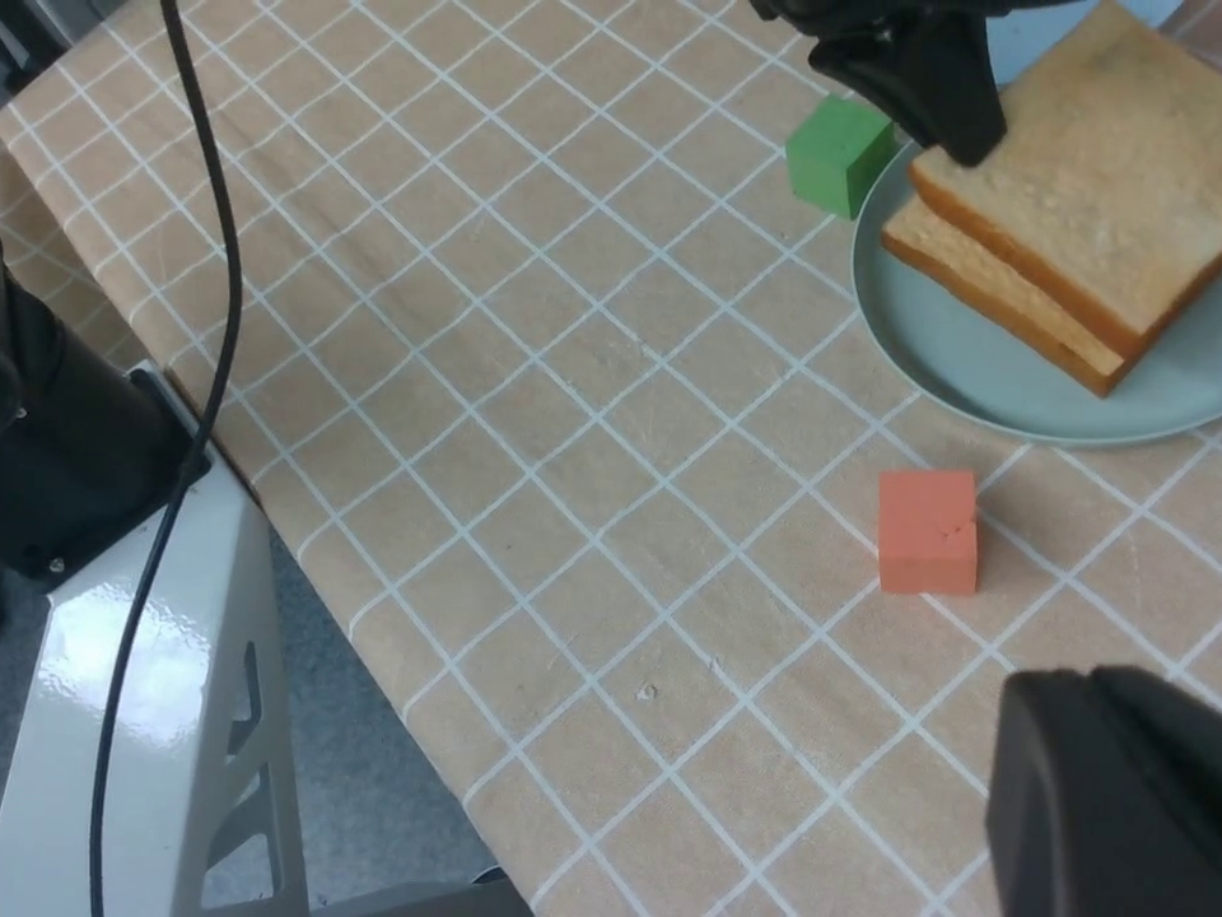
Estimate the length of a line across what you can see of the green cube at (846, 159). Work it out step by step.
Actual span ~ 4.2 cm
Edge pixels: (797, 129), (876, 177)
Span in the image = sqrt((876 - 797)**2 + (177 - 129)**2) = 92 px
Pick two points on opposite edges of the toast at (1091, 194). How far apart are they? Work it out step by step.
Actual span ~ 10.6 cm
Edge pixels: (1014, 269), (1218, 74)
Span in the image = sqrt((1218 - 1014)**2 + (269 - 74)**2) = 282 px
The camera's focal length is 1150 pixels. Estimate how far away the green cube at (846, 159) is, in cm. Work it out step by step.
Depth = focal length * actual span / span in the image = 1150 * 4.2 / 92 = 52.5 cm
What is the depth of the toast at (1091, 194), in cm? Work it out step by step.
Depth = focal length * actual span / span in the image = 1150 * 10.6 / 282 = 43.2 cm
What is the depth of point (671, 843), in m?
0.428
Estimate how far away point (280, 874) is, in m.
0.533
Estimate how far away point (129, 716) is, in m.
0.500
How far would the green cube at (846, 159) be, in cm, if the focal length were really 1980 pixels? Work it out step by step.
Depth = focal length * actual span / span in the image = 1980 * 4.2 / 92 = 90.4 cm
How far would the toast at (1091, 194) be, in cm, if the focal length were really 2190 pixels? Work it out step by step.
Depth = focal length * actual span / span in the image = 2190 * 10.6 / 282 = 82.3 cm
